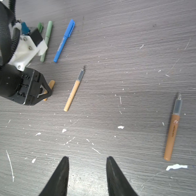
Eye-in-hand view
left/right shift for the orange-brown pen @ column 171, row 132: Right by 6.2 in
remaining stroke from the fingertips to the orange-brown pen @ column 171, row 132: 3.6 in
